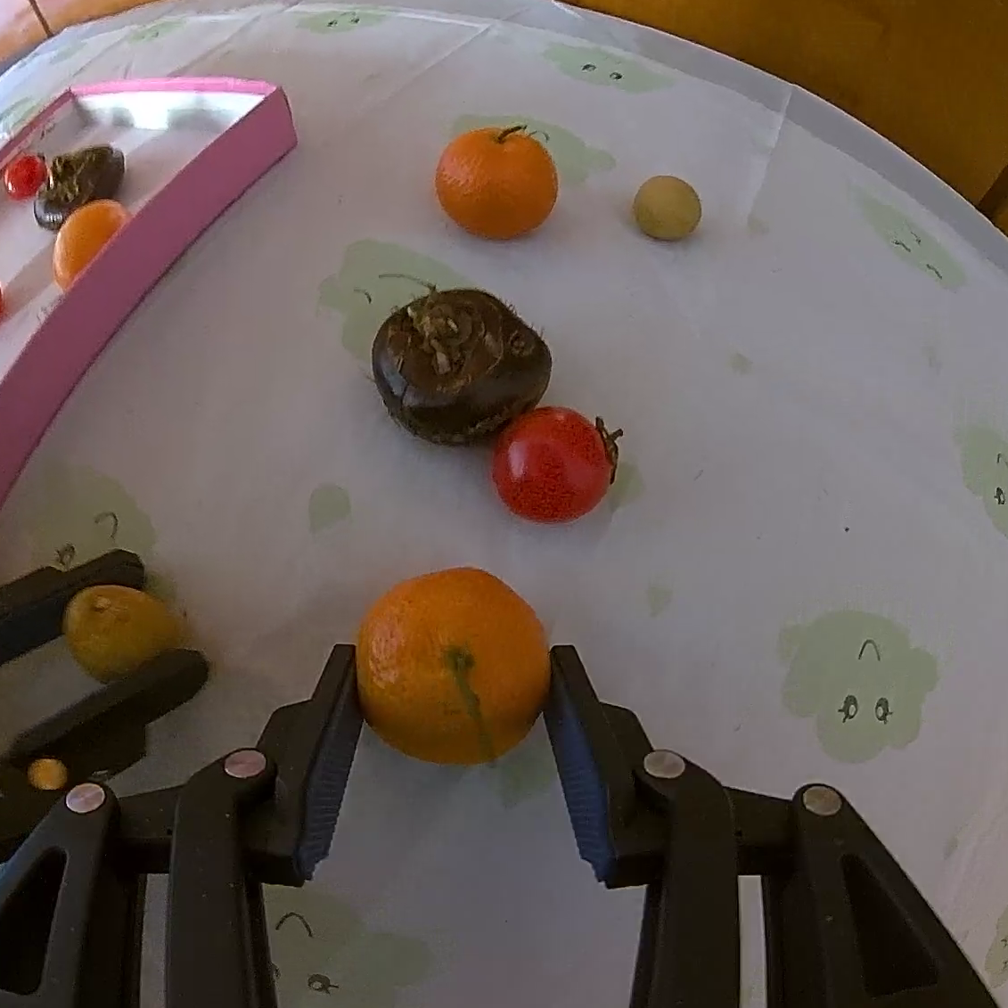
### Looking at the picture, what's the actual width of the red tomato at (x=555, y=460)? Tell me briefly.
About 2.9 cm.

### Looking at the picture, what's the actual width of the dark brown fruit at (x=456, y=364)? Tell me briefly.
About 4.1 cm.

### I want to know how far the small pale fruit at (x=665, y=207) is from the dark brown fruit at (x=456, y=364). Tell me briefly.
They're about 10.1 cm apart.

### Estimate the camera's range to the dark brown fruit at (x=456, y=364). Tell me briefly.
The dark brown fruit at (x=456, y=364) sits about 12.7 cm away.

